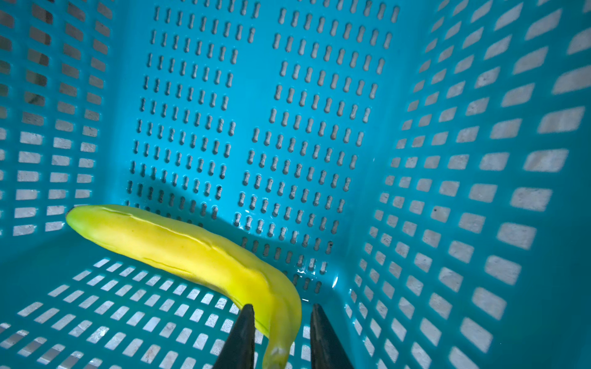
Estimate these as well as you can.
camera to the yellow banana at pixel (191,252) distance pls 12.9 centimetres.
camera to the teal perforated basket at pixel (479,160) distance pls 8.3 centimetres.
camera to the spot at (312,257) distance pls 15.8 centimetres.
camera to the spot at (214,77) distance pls 15.1 centimetres.
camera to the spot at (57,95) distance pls 12.7 centimetres.
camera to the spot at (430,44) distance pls 12.6 centimetres.
